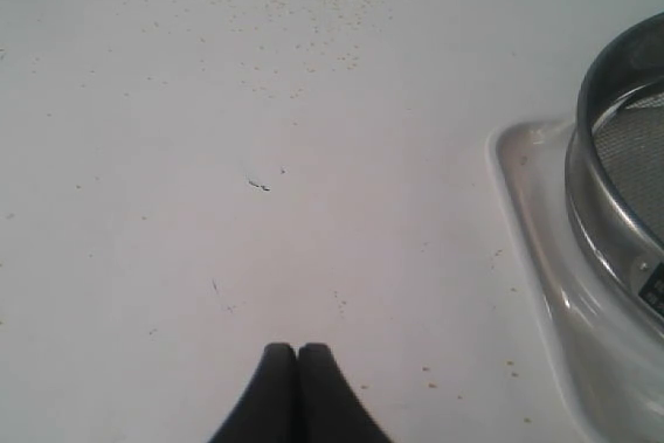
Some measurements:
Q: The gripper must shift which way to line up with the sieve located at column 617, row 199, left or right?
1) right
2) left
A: 1) right
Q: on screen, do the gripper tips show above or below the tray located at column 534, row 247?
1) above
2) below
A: 2) below
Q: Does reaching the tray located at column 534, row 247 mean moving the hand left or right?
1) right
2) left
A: 1) right
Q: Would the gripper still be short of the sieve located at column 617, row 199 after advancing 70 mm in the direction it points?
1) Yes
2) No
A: 1) Yes
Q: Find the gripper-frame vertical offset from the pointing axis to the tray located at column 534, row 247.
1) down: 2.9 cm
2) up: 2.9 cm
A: 1) down: 2.9 cm
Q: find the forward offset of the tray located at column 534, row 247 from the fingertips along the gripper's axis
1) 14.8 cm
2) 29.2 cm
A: 1) 14.8 cm
